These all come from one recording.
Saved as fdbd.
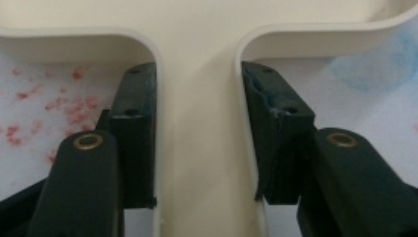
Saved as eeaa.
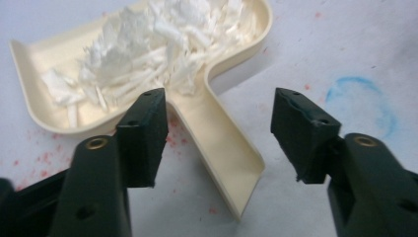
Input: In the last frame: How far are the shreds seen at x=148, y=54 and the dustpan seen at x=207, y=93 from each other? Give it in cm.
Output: Roughly 4.6 cm.
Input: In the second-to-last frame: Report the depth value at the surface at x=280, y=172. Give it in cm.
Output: Its depth is about 7.6 cm.
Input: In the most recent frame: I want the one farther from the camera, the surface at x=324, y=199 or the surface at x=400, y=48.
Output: The surface at x=400, y=48.
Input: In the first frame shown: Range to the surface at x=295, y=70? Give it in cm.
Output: I'd say 14.6 cm.
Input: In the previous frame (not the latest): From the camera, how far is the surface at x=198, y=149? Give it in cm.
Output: Close to 9.9 cm.
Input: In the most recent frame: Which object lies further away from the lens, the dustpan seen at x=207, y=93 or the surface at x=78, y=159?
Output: the dustpan seen at x=207, y=93
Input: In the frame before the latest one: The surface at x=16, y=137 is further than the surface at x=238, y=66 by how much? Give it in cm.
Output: That's about 2.9 cm.
